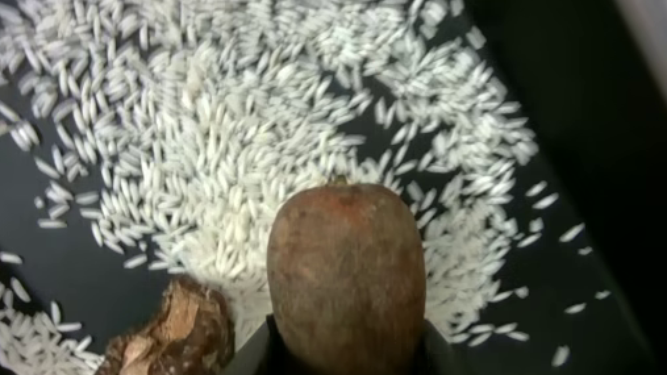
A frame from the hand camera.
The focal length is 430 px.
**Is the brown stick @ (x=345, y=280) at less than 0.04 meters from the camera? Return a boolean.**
false

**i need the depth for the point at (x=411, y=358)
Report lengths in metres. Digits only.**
0.085

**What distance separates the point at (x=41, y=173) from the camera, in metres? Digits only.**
0.120

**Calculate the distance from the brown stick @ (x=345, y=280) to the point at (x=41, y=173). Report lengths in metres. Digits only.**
0.094

